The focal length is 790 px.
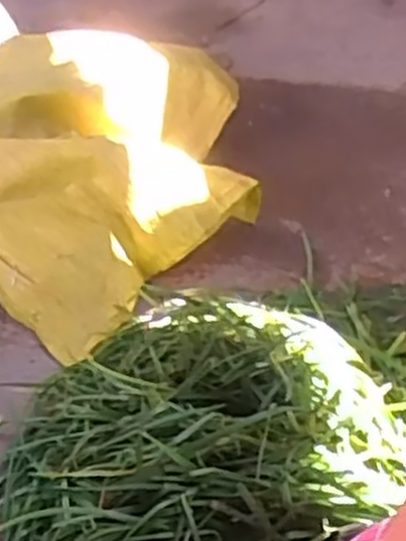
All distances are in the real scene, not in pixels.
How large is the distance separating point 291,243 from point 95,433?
47.8cm

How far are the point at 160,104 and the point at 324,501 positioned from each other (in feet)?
2.21

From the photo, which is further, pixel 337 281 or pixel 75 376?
pixel 337 281

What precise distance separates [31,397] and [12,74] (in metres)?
0.55

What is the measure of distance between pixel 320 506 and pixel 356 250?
19.70 inches

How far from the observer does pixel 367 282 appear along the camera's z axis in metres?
1.09

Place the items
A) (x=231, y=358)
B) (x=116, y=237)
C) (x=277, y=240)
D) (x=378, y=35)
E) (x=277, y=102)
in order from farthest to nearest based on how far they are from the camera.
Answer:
(x=378, y=35), (x=277, y=102), (x=277, y=240), (x=116, y=237), (x=231, y=358)

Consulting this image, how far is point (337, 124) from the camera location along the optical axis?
1405mm

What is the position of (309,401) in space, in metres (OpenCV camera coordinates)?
(0.107, 0.132, 0.789)

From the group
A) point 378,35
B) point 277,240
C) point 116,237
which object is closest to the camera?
point 116,237

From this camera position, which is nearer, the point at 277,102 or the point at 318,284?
the point at 318,284

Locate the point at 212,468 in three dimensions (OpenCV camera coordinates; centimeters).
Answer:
(0.9, 19.1, 75.1)

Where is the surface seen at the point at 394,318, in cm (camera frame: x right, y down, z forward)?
(24.2, 6.2, 101.5)

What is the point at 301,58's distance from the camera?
157.0 cm

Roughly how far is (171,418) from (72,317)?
11.74 inches

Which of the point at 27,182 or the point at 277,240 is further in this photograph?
the point at 277,240

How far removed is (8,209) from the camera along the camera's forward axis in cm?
107.4

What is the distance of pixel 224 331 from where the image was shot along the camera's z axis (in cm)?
85.4

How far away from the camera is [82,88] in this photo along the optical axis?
3.908ft

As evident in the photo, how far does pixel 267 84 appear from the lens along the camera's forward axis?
147.9 centimetres

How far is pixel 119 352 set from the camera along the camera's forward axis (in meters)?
0.92

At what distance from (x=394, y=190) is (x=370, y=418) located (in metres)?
0.56

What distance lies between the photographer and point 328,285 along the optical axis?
1098 millimetres
